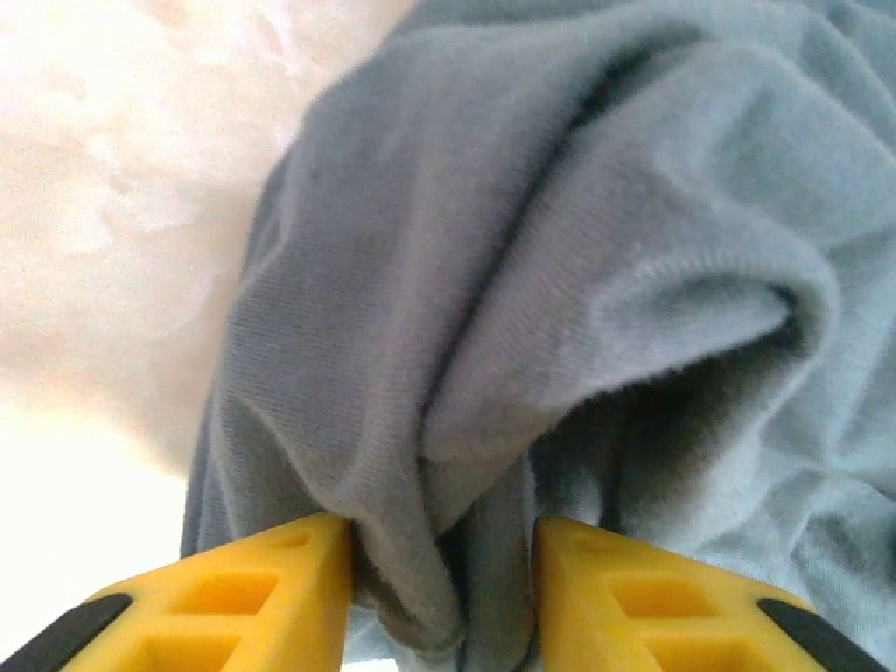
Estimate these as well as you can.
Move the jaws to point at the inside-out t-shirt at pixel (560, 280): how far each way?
right 1.3 cm / up 5.1 cm
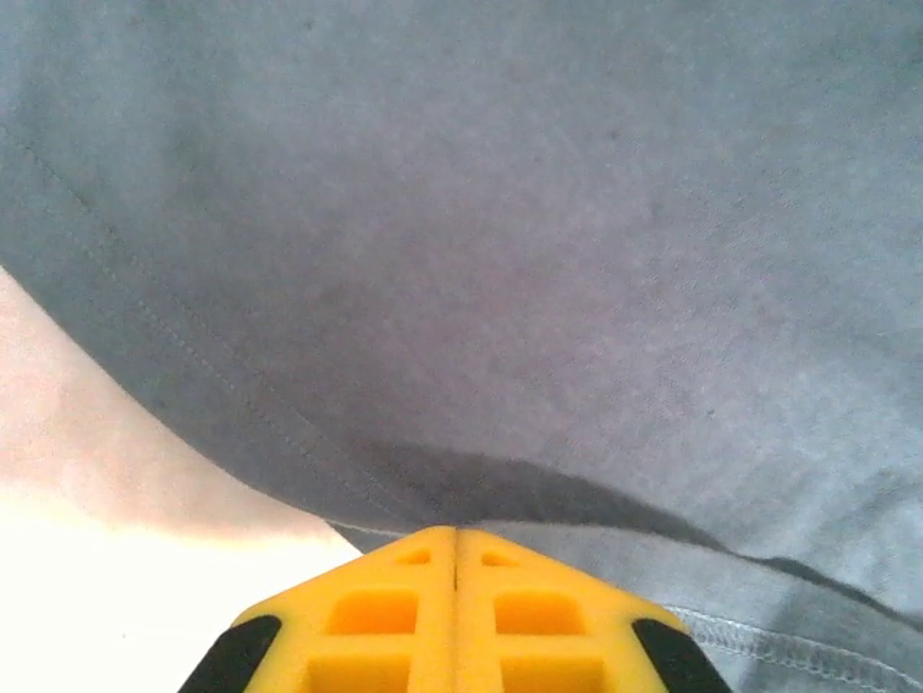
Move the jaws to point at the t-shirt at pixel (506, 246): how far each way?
right 1.1 cm / up 3.7 cm
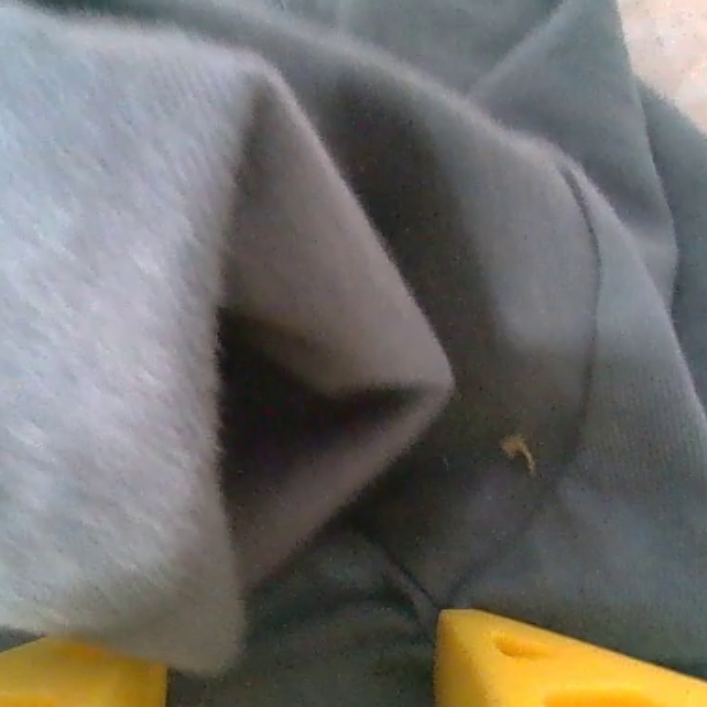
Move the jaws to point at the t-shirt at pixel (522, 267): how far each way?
right 3.1 cm / up 4.1 cm
